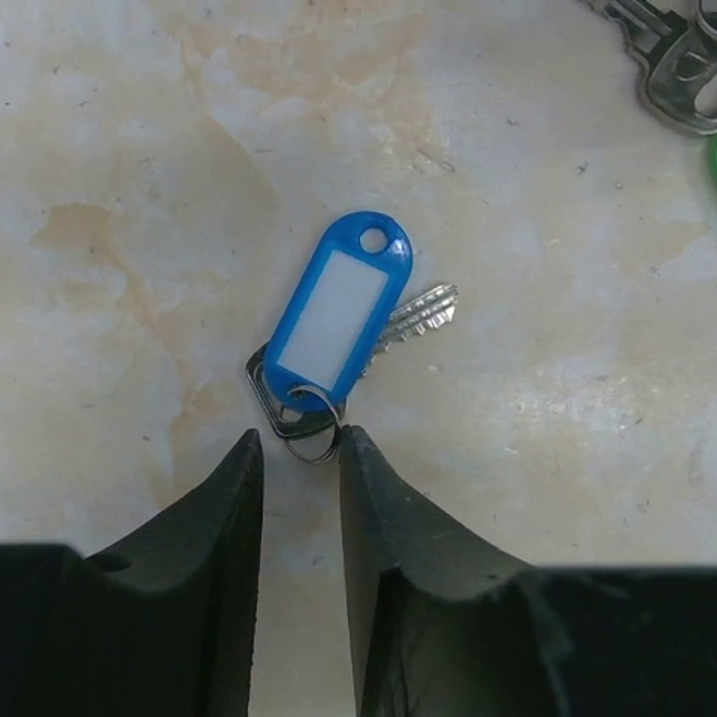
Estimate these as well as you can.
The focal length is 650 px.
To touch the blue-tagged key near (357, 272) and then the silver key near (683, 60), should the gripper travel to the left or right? Right
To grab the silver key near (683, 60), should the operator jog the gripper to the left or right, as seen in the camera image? Right
